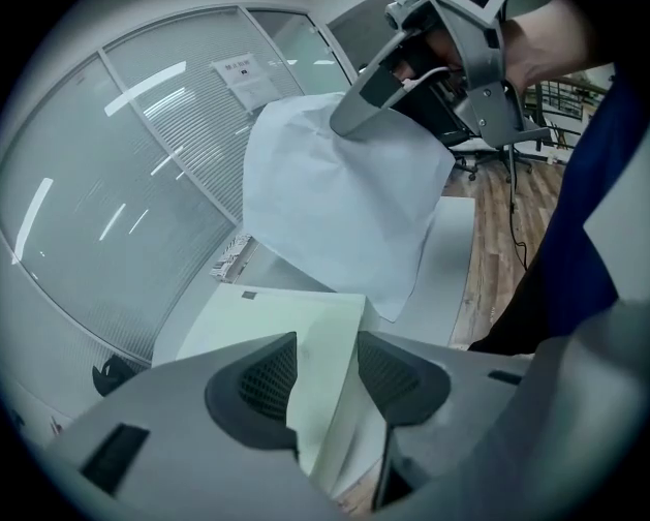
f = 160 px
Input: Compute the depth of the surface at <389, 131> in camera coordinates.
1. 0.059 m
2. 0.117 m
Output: 2
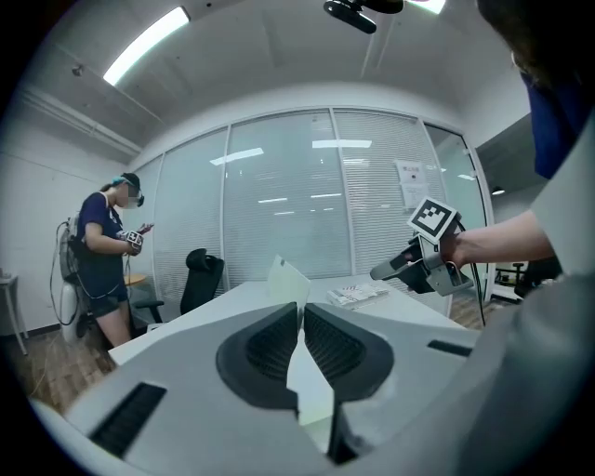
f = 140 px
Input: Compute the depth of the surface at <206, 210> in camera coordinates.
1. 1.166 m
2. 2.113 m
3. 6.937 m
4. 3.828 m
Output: 1
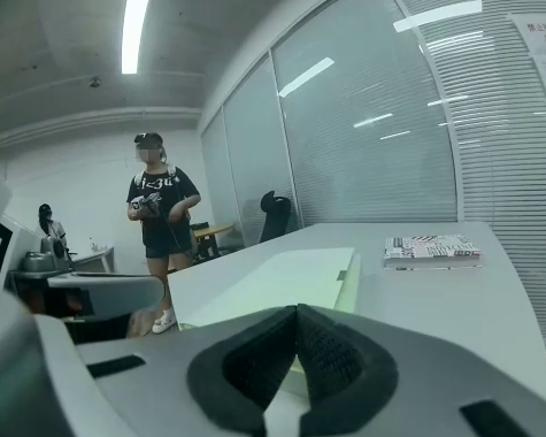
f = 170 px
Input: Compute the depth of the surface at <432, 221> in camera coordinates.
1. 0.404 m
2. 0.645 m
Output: 2
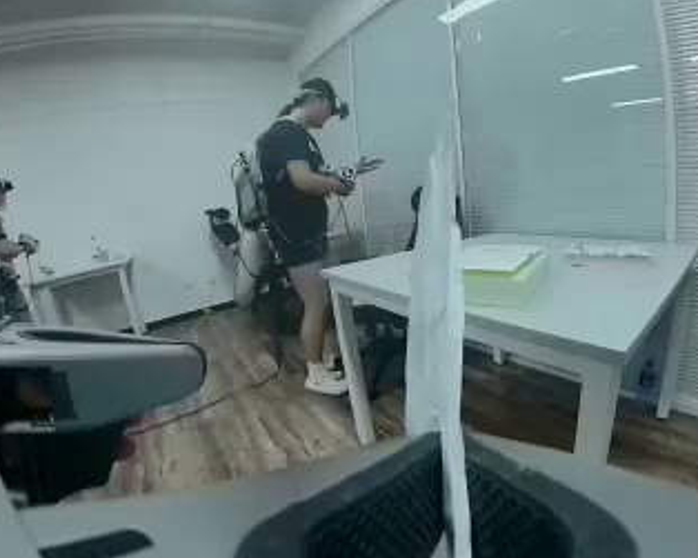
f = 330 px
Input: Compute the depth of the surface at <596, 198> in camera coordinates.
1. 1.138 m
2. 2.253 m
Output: 1
